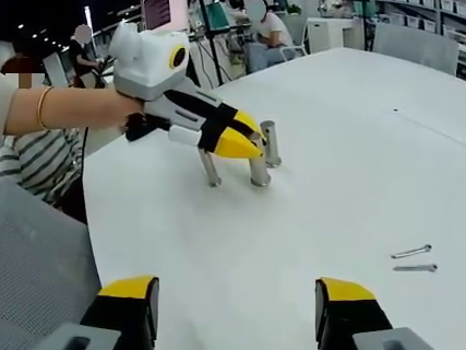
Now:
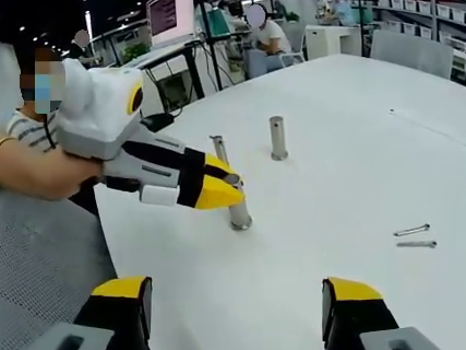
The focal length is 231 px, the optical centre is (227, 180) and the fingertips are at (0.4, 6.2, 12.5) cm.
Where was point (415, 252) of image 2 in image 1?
[414, 275]
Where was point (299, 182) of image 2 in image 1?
[293, 188]
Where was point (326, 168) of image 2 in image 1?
[322, 177]
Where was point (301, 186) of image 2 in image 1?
[294, 197]
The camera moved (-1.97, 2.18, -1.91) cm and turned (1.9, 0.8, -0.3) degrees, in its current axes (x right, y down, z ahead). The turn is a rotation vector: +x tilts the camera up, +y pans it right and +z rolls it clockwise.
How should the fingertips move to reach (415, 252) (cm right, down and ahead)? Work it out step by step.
In image 1: (414, 275)
Lens distortion: too large to triangulate
Depth: about 17.1 cm
Right of the camera: about 19.5 cm
Down from the camera: about 7.5 cm
Offset = (right, down, depth) - fingertips = (19.5, 7.5, 17.1) - (0.4, 6.2, 12.5) = (19.1, 1.3, 4.6) cm
Is that point where the fingertips would close? no
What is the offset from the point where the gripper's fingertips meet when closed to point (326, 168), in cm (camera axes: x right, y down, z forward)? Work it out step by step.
In image 1: (322, 177)
Lens distortion: small
Without the rotation = (322, 177) rotated by (-1.9, -0.8, 0.3) degrees = (318, 185)
Shift in y = 185 - 168 = 17 px
Pixels from centre = 185 - 180 = 5 px
Depth = (focal length * move down - pixels from centre * move ahead) / shift = (231 * 2.18 - 5 * (-1.91)) / 17 = (503.58 - (-9.55)) / 17 = 513.13 / 17 = 30.2 cm
Right of the camera: about 13.9 cm
Down from the camera: about -1.6 cm
Offset = (right, down, depth) - fingertips = (13.9, -1.6, 30.2) - (0.4, 6.2, 12.5) = (13.5, -7.8, 17.7) cm
Is that point where the fingertips would close? no
